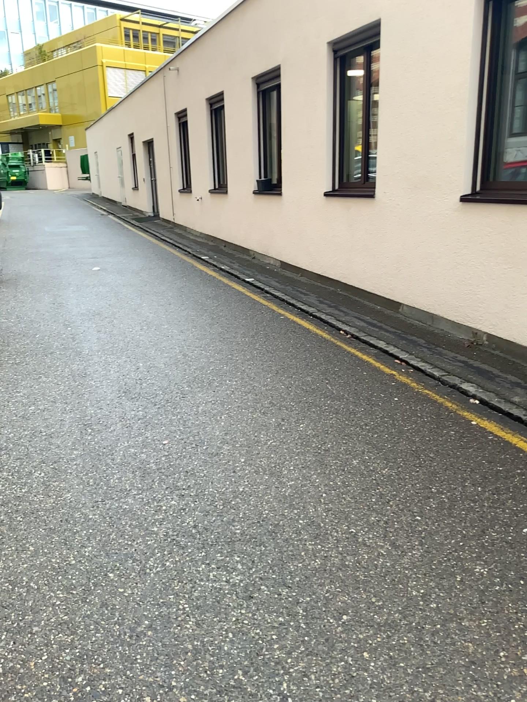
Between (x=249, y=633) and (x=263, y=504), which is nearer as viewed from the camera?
(x=249, y=633)

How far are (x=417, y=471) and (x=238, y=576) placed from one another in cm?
125

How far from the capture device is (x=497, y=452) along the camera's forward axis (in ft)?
10.9

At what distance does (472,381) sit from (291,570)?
8.58 feet

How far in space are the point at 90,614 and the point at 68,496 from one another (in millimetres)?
839

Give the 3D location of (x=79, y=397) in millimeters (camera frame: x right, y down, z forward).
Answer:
(-1256, 374, 4012)

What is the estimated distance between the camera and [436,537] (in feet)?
8.35

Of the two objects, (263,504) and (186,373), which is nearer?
(263,504)

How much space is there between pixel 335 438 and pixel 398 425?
0.48 meters

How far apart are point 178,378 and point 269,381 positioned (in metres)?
0.68

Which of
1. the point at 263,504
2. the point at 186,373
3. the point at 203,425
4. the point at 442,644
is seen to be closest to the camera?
the point at 442,644

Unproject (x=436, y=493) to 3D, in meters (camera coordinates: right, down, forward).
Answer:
(0.86, 0.75, 2.89)

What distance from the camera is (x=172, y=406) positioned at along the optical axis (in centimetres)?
391

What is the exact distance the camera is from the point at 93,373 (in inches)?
176

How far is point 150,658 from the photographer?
190 centimetres

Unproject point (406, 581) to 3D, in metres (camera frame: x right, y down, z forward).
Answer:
(0.56, 0.92, 2.26)

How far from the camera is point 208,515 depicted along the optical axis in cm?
269

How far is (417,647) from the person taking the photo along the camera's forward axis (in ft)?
6.41

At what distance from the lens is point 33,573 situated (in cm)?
228

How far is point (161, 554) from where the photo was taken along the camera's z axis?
7.91 feet

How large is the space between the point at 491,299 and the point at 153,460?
3208mm

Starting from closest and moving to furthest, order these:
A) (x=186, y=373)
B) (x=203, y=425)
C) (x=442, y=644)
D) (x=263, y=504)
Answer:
1. (x=442, y=644)
2. (x=263, y=504)
3. (x=203, y=425)
4. (x=186, y=373)

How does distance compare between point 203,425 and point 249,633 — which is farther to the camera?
point 203,425
